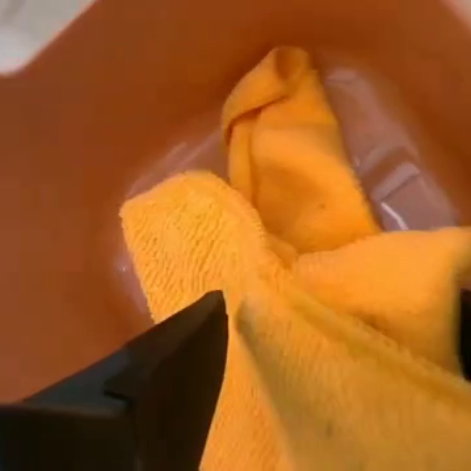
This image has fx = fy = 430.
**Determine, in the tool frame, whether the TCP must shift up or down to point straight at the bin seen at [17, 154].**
up

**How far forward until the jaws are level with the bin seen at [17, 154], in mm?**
50 mm

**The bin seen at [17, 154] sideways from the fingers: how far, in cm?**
10.7 cm left

